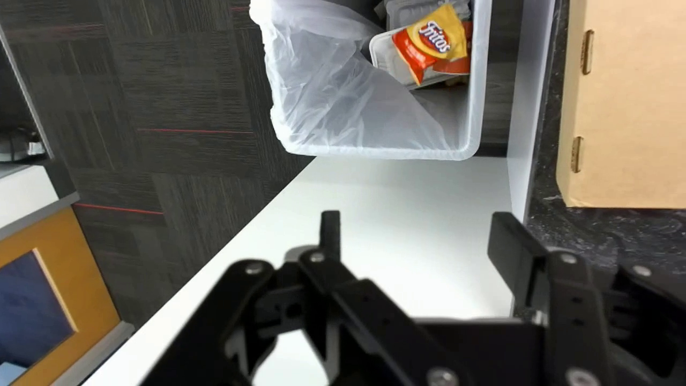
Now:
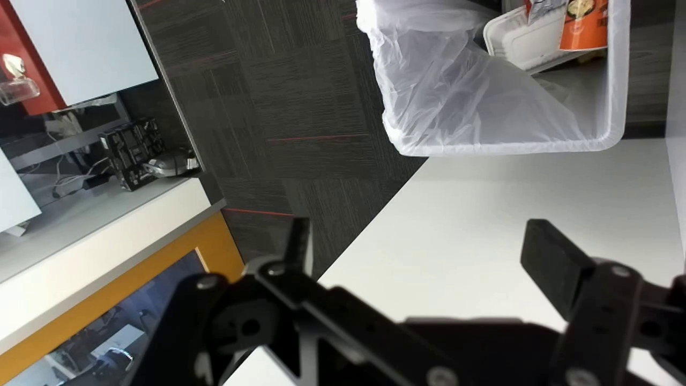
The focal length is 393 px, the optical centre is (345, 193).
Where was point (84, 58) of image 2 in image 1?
out of view
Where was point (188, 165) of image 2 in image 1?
[30, 150]
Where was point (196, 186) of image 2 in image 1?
[40, 176]
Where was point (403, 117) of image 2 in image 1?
[292, 115]
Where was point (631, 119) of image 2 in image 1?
[483, 140]
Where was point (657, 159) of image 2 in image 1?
[500, 175]
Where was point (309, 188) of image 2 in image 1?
[184, 185]
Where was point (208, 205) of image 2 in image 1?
[54, 198]
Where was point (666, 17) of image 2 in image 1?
[511, 58]
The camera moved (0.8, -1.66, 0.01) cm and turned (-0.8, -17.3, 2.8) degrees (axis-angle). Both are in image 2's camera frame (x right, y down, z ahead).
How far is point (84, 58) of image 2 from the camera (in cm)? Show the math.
Match in image 1: out of view, so can't triangulate
Depth by eye ≈ 208.1 cm
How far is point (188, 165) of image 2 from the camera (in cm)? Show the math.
Match in image 1: (30, 150)
Lens distortion: small
With the camera's turn undone = (30, 150) rotated by (0.8, 17.3, -2.8) degrees = (189, 162)
Shift in y = 162 − 165 = -3 px, too small to triangulate
Depth by eye ≈ 265.5 cm
